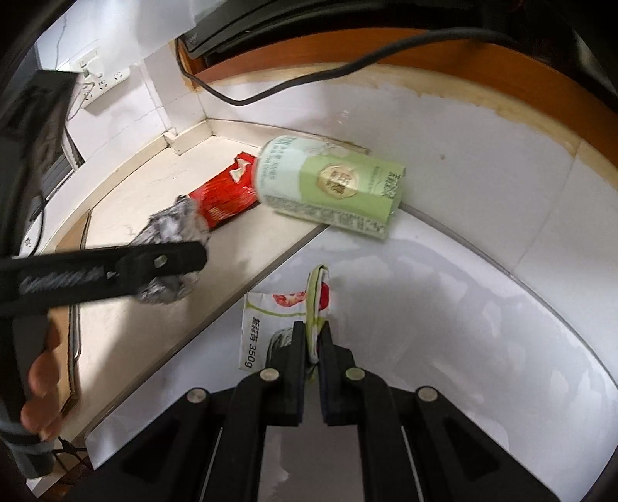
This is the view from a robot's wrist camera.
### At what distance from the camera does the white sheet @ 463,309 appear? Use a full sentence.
The camera is separated from the white sheet @ 463,309 by 13.0cm.

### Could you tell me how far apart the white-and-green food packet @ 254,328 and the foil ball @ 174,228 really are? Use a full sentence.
The real-world distance between the white-and-green food packet @ 254,328 and the foil ball @ 174,228 is approximately 7.7cm.

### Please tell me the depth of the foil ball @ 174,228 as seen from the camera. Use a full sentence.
From the viewpoint of this photo, the foil ball @ 174,228 is 12.5cm away.

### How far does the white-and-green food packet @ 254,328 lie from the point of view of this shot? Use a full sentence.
The white-and-green food packet @ 254,328 has a depth from the camera of 12.1cm.

